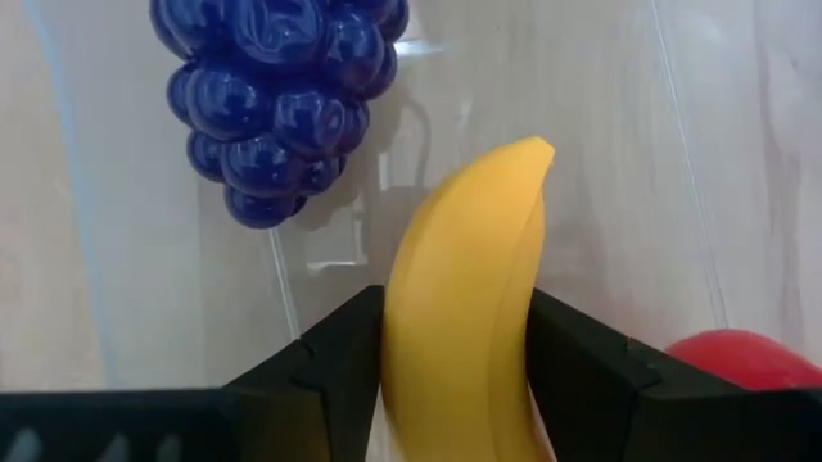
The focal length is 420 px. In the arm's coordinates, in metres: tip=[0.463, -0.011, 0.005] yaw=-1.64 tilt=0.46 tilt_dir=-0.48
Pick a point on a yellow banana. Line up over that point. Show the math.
Yellow banana: at (466, 263)
Going straight down, the gripper lands at: (452, 307)
Error right in the image ≈ -0.005 m (measured parallel to the ground, though from here the point appears right of the landing spot)
Error up in the image ≈ 0.012 m
Image right, in the arm's axes = (cos(yaw), sin(yaw)) = (cos(-1.64), sin(-1.64)) = (-0.069, -0.998)
Image up, in the arm's axes = (-sin(yaw), cos(yaw)) = (0.998, -0.069)
Move = error right × image right + error up × image up = -0.005 × (-0.069, -0.998) + 0.012 × (0.998, -0.069) = (0.012, 0.004) m
Goal = tip + move = (0.463, -0.011) + (0.012, 0.004) = (0.475, -0.007) m
Length of the move = √(0.012² + 0.004²) = 0.013 m
Lined up before moving (within 0.02 m)? 0.013 < 0.02, so yes
